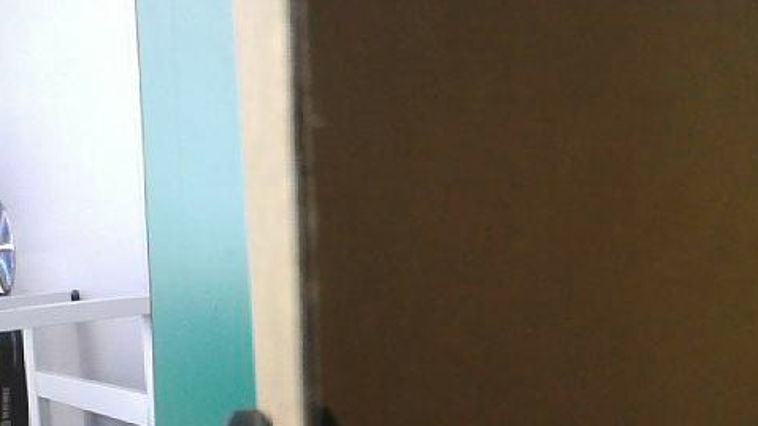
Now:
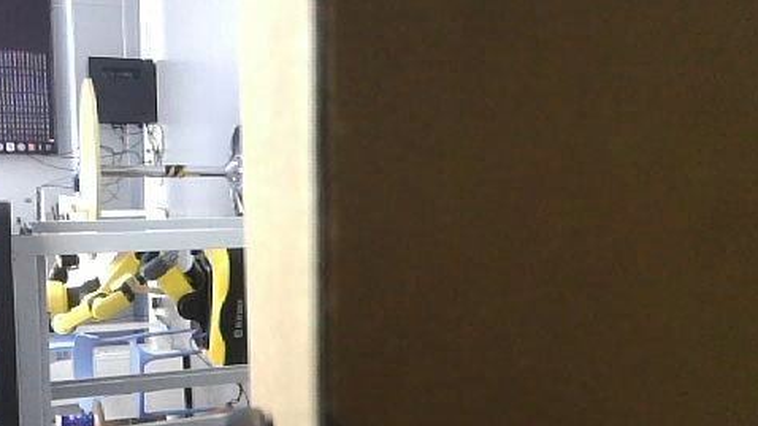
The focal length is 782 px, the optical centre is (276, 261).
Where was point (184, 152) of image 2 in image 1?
out of view
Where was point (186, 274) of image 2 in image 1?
out of view
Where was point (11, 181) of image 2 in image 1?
out of view
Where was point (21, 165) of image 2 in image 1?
out of view
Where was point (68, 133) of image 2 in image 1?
out of view
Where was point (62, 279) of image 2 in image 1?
out of view
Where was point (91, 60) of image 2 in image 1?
out of view
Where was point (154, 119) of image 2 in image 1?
out of view
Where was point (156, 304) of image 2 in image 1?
out of view
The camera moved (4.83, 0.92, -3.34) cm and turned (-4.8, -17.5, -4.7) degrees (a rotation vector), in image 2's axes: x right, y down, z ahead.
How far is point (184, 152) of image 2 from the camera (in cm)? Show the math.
Same point in image 1: out of view, so can't triangulate
Depth by eye ≈ 499.3 cm
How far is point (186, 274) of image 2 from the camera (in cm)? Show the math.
Same point in image 1: out of view, so can't triangulate
Depth by eye ≈ 472.6 cm
